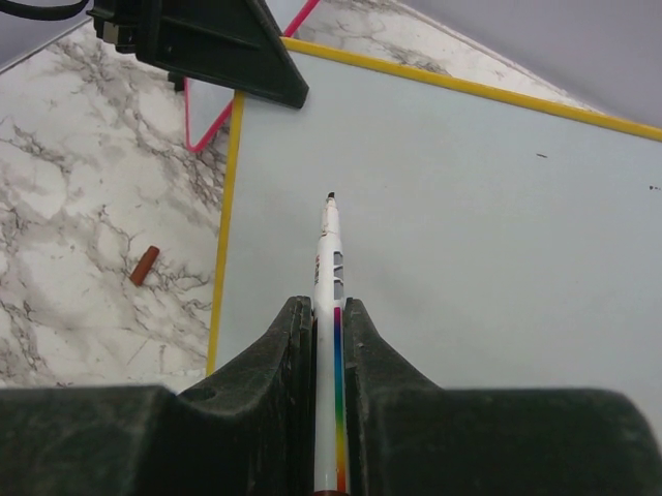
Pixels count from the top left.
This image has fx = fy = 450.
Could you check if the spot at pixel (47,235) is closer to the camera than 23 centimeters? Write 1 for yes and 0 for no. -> 0
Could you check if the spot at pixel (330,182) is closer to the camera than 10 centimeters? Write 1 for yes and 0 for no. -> 0
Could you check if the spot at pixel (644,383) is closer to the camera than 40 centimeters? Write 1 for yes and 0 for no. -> 1
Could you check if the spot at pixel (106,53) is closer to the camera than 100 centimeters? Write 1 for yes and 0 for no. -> 1
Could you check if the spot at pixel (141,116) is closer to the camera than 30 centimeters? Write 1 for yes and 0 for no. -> 0
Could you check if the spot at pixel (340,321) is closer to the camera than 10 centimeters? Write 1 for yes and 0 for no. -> 0
